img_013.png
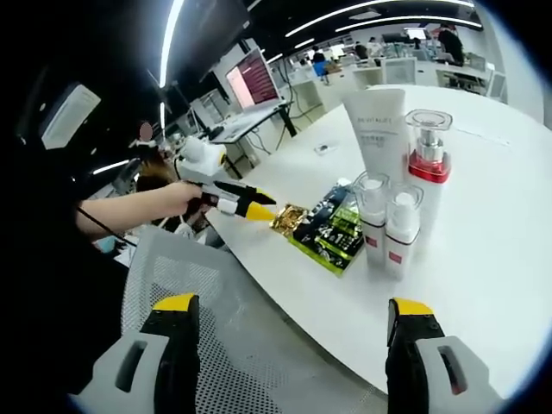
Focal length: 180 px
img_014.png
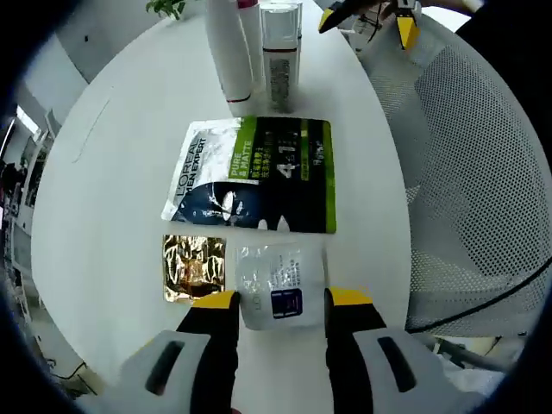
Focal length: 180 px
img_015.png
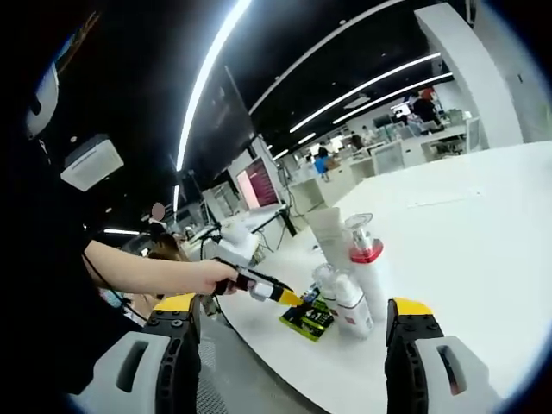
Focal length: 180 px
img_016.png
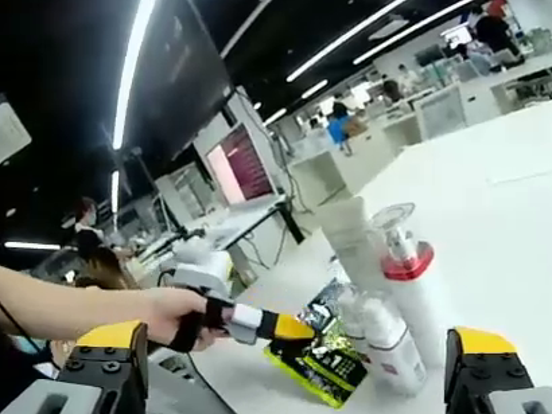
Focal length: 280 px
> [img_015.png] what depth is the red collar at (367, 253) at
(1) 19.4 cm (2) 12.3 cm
1
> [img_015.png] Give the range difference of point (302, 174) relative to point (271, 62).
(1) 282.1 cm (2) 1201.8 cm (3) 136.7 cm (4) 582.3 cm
3
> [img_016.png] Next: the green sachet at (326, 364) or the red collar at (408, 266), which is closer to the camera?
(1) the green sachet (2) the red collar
2
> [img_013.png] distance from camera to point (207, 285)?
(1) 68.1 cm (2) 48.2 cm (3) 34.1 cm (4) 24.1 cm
4
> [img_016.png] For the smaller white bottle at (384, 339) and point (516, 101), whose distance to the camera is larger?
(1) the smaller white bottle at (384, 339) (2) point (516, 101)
2
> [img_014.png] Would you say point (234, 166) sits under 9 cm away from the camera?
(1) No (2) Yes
1
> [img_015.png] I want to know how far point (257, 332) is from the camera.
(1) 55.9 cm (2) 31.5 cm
2
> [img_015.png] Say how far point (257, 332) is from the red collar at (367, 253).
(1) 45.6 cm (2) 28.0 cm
2
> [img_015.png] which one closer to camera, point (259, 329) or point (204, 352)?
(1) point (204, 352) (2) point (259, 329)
1
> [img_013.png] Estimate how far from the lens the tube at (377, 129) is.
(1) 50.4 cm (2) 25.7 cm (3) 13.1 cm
3
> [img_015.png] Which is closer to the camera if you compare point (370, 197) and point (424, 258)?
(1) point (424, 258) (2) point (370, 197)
1
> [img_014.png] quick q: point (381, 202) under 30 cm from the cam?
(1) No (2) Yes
2
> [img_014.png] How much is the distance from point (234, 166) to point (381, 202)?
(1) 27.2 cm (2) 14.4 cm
2
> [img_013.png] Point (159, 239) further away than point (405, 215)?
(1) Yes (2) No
1
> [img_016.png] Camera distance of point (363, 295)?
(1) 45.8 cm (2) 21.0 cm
2
